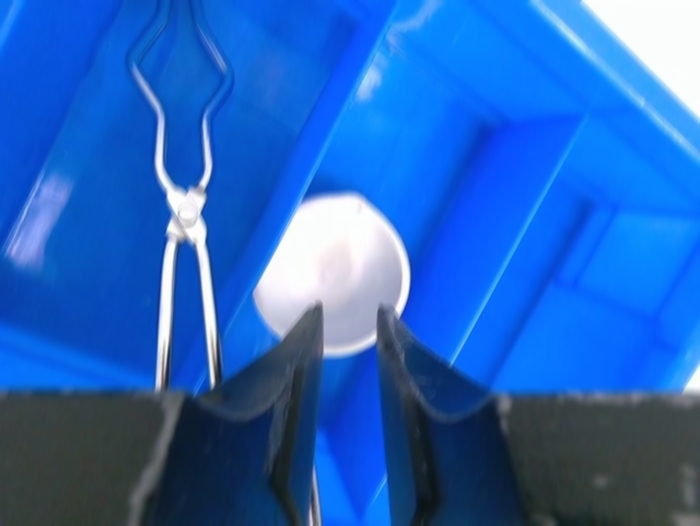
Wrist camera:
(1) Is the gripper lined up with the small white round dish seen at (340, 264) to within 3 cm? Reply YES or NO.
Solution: YES
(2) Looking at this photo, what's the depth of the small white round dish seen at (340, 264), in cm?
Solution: around 18.9 cm
